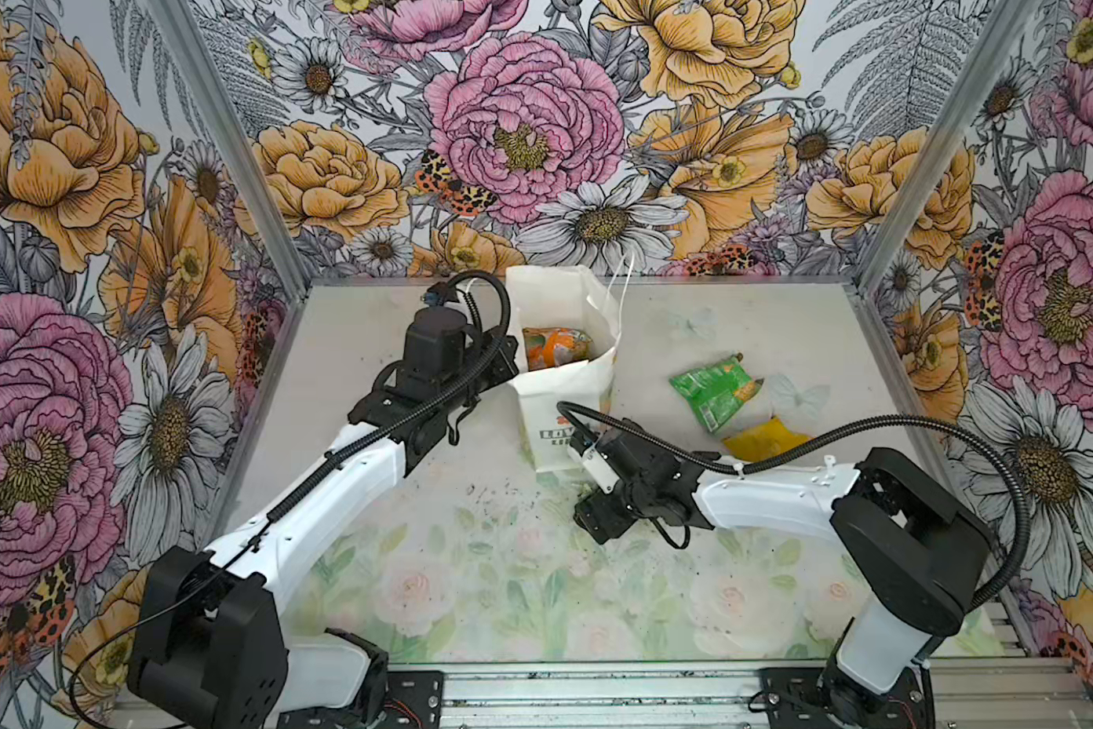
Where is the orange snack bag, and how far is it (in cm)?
(544, 348), 96.2 cm
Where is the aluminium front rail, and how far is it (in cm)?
(486, 705), 76.9 cm
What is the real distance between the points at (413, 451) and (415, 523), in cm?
36.4
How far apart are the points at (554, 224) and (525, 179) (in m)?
0.117
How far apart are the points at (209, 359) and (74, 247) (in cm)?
30.9
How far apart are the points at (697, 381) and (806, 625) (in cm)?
39.2
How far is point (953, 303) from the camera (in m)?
1.016
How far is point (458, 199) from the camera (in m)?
1.128
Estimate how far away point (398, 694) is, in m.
0.757
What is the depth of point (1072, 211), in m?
0.784
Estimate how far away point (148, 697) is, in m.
0.431
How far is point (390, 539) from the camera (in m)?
0.891
